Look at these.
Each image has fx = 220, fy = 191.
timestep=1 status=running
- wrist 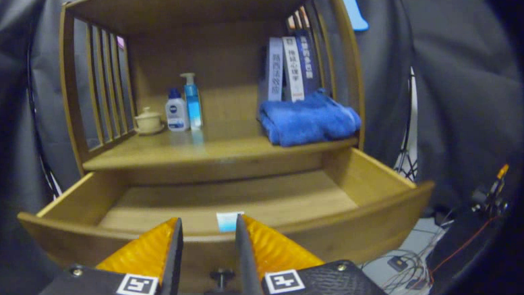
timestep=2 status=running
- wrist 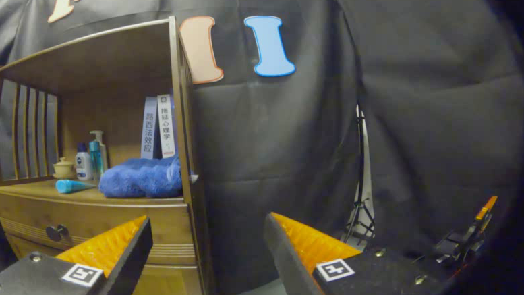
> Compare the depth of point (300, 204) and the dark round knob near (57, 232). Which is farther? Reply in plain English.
Of point (300, 204) and the dark round knob near (57, 232), the camera is farther from point (300, 204).
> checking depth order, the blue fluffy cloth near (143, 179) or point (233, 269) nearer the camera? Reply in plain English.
In the comparison between the blue fluffy cloth near (143, 179) and point (233, 269), the closer to the camera is the blue fluffy cloth near (143, 179).
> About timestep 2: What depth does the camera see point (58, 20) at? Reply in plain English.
The camera sees point (58, 20) at a depth of 50.9 cm.
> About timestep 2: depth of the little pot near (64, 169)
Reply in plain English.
The little pot near (64, 169) sits 50.4 cm from the camera.
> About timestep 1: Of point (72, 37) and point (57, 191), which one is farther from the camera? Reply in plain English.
Seen from the camera, of point (57, 191) and point (72, 37) the further one is point (57, 191).
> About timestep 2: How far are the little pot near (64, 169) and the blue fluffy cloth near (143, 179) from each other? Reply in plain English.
The little pot near (64, 169) and the blue fluffy cloth near (143, 179) sit about 47.8 cm from each other.
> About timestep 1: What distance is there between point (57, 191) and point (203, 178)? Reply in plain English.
A straight line from point (57, 191) to point (203, 178) would be 68.9 cm long.
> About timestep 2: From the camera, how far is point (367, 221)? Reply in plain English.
From where the picture was taken, point (367, 221) is about 99.3 cm away.
